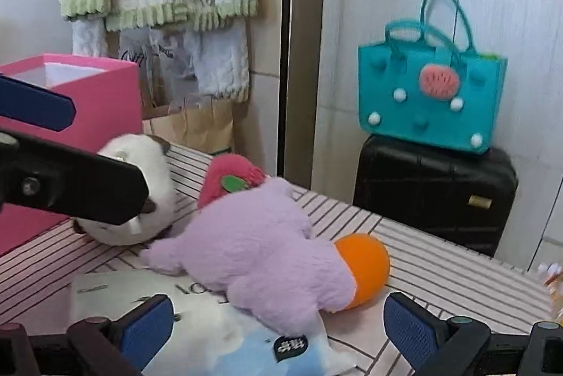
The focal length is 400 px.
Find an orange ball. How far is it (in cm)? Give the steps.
Pixel: (365, 263)
Opposite edges: (358, 233), (370, 301)
Size in pixels = √((370 - 358)² + (301 - 233)²) = 69 px
Actual size ≈ 3.9 cm
Distance = focal length × actual size / size in pixels = 400 × 3.9 / 69 = 22.6 cm
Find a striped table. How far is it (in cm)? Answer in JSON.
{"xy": [442, 268], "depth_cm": 25.6}
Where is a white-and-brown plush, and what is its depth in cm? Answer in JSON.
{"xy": [160, 183], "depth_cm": 24.5}
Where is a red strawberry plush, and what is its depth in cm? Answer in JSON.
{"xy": [229, 175], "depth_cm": 25.4}
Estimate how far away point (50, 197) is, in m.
0.087
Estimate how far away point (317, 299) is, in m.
0.176
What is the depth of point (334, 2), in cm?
88.4
